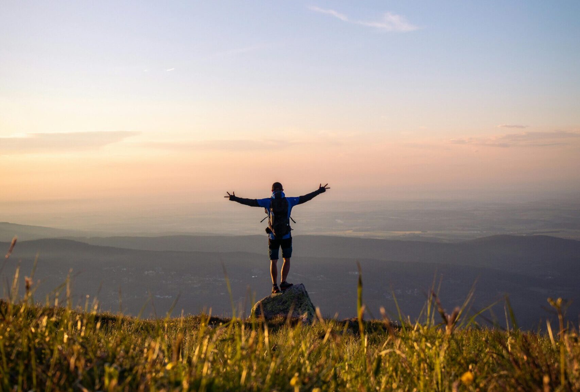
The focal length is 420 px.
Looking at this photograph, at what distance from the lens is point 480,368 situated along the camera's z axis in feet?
11.3

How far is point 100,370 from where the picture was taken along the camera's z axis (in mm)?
2857

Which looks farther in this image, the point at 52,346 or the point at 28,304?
the point at 28,304

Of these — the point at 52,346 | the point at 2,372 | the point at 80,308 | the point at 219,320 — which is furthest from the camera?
the point at 219,320

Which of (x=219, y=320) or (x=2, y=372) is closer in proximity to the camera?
(x=2, y=372)

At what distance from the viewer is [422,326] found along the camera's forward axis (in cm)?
367

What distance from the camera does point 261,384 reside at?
2.81m

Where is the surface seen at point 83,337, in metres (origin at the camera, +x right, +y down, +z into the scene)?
(-1.53, 1.05, 3.14)

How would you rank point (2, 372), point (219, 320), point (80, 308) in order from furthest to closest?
1. point (219, 320)
2. point (80, 308)
3. point (2, 372)

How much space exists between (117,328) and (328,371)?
4398 mm

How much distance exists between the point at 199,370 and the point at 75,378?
794 millimetres

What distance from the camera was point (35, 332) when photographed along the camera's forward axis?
10.2ft

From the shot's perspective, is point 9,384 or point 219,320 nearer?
point 9,384

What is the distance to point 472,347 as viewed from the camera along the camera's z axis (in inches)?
172

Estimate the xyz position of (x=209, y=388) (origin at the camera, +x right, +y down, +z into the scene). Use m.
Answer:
(-0.50, 1.19, 2.62)

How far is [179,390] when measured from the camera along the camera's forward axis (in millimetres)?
2541

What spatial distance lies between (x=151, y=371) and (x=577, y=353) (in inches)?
107

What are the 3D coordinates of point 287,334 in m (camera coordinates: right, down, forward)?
(-0.04, 2.40, 7.33)

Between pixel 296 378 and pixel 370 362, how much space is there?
2.66 ft

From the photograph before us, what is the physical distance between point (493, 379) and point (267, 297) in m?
13.0

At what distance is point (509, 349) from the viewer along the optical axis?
3.45m

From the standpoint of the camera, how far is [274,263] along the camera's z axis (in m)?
14.2

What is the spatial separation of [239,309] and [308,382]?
35.6 inches
